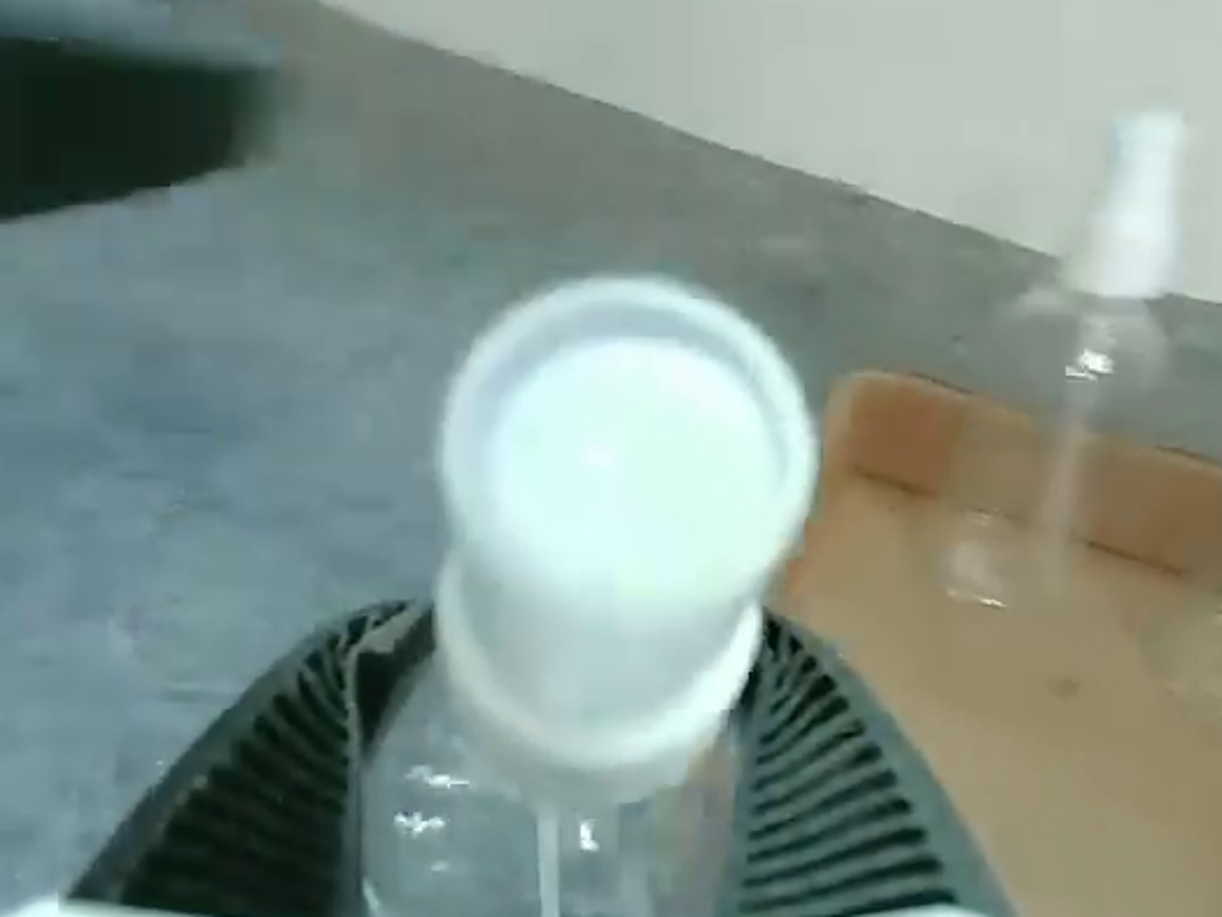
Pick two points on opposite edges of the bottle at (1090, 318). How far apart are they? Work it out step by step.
Real size ≈ 14.1 cm
Endpoints: (961, 599), (1181, 122)
Apparent size = sqrt((1181 - 961)^2 + (599 - 122)^2) = 525 px
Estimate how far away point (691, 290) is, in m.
0.422
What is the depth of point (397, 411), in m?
0.366
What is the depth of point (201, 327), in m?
0.402
